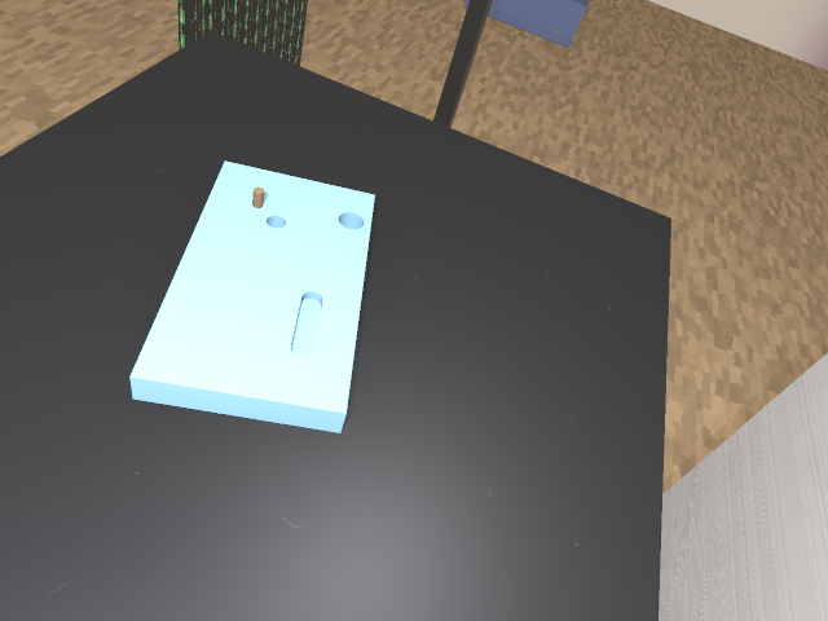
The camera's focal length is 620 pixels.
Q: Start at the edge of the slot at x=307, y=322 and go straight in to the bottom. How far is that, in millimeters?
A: 7
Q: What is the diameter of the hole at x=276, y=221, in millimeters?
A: 13
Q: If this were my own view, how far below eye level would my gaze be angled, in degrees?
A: 45
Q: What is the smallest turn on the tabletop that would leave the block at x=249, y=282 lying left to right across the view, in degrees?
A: 88
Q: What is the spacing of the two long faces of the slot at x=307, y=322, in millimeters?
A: 13
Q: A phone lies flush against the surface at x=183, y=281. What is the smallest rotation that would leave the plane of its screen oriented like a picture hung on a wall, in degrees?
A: 90
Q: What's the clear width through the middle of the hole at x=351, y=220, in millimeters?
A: 19
